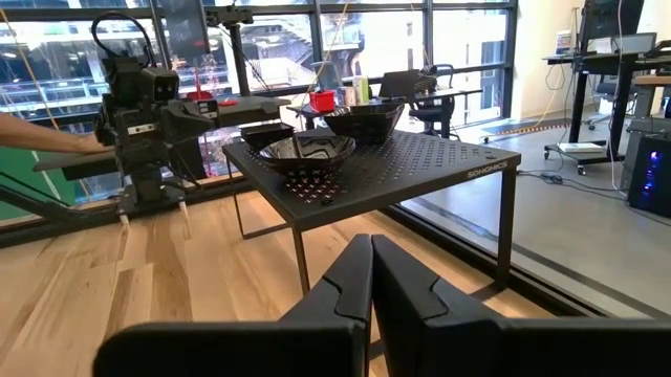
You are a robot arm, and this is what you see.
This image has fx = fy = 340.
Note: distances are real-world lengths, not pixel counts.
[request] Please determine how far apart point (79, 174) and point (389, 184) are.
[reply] Measured point to point, point (79, 174) and point (389, 184) are 42.4 inches apart.
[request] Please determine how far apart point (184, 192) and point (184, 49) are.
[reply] Measured point to point, point (184, 192) and point (184, 49) are 33.8 inches apart.
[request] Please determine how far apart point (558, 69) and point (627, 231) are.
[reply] Measured point to point, point (558, 69) and point (627, 231) are 125.3 inches apart.
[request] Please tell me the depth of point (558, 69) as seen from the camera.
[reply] Point (558, 69) lies at roughly 173.0 inches from the camera.
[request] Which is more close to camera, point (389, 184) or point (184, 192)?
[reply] Of point (389, 184) and point (184, 192), nearest the camera position is point (389, 184).
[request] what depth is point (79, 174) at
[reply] The camera is separated from point (79, 174) by 38.8 inches.
